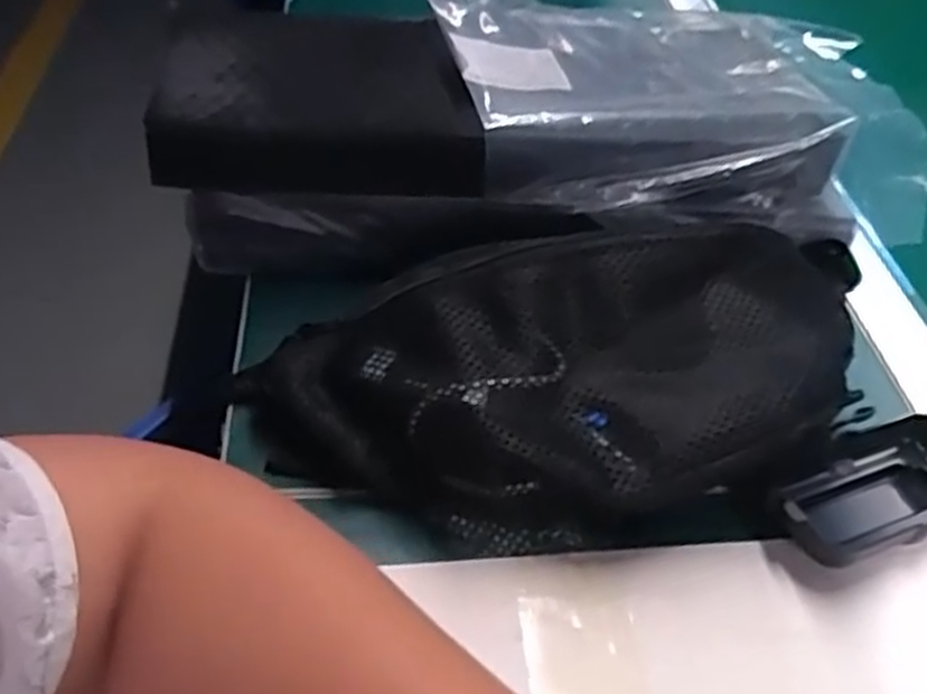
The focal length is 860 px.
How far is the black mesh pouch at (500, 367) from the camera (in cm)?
38.4
